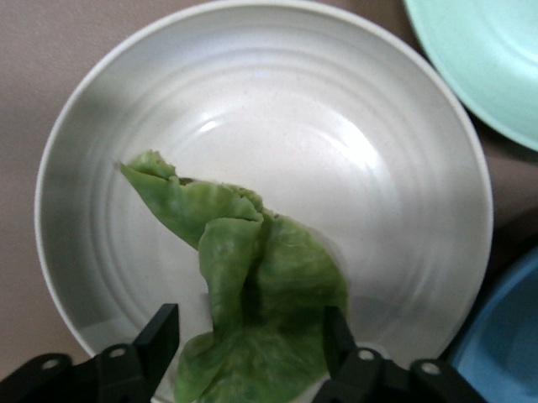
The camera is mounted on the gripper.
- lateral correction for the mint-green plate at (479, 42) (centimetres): 10 right
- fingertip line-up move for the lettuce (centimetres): 1 right / 3 up
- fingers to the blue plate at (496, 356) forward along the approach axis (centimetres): 1
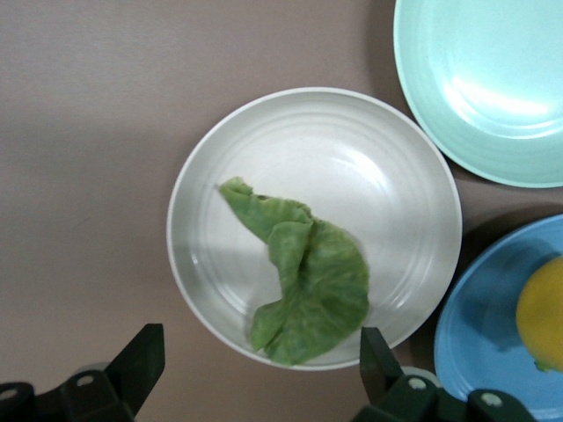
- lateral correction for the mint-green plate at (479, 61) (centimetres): 14 right
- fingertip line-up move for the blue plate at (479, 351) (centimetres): 16 right / 5 down
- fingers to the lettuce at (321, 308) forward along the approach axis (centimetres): 9
